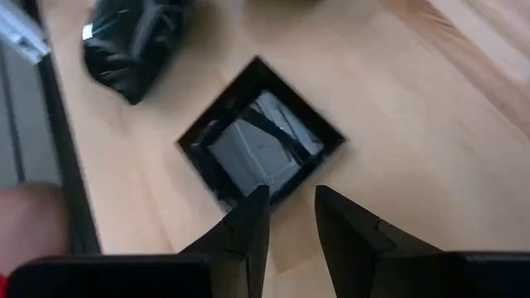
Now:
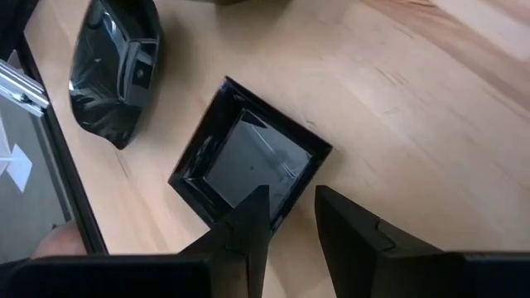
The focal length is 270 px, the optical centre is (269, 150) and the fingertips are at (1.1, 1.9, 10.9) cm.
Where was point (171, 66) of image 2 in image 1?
[192, 37]
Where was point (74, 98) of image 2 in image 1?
[89, 48]
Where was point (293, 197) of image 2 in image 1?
[296, 181]
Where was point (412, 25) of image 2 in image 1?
[431, 40]
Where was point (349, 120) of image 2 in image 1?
[362, 115]
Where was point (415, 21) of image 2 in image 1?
[434, 37]
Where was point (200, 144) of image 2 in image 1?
[214, 115]
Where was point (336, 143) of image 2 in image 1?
[348, 135]
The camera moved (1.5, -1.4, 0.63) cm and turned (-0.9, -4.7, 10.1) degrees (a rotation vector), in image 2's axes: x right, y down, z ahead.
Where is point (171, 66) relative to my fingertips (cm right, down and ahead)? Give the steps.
In image 1: (192, 37)
Lens distortion: small
Without the rotation = (192, 37) rotated by (0.9, 4.7, -10.1) degrees = (196, 48)
Parallax in x = 196 - 171 = 25 px
Pixels from centre = 196 - 269 = -73 px
Depth = (focal length * move right - pixels from centre * move ahead) / parallax = (270 * 1.5 - (-73) * 0.63) / 25 = (405 - (-45.99)) / 25 = 450.99 / 25 = 18.0 cm
Right of the camera = (x - centre x) * depth / focal length = (171 - 269) * 18.0 / 270 = -6.5 cm
Down from the camera = (y - centre y) * depth / focal length = (66 - 150) * 18.0 / 270 = -5.6 cm
From the fingertips = (right, down, depth) - fingertips = (-6.5, -5.6, 18.0) - (1.1, 1.9, 10.9) = (-7.6, -7.5, 7.1) cm
If I closed now, would that point be between the fingertips? no
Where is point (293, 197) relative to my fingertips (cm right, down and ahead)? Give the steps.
In image 1: (296, 181)
Lens distortion: small
Without the rotation = (296, 181) rotated by (0.9, 4.7, -10.1) degrees = (323, 170)
Parallax in x = 323 - 293 = 30 px
Pixels from centre = 323 - 269 = 54 px
Depth = (focal length * move right - pixels from centre * move ahead) / parallax = (270 * 1.5 - 54 * 0.63) / 30 = (405 - 34.02) / 30 = 370.98 / 30 = 12.4 cm
Right of the camera = (x - centre x) * depth / focal length = (293 - 269) * 12.4 / 270 = 1.1 cm
Down from the camera = (y - centre y) * depth / focal length = (197 - 150) * 12.4 / 270 = 2.2 cm
From the fingertips = (right, down, depth) - fingertips = (1.1, 2.2, 12.4) - (1.1, 1.9, 10.9) = (0.0, 0.3, 1.5) cm
If I closed now, would that point be between the fingertips? maybe
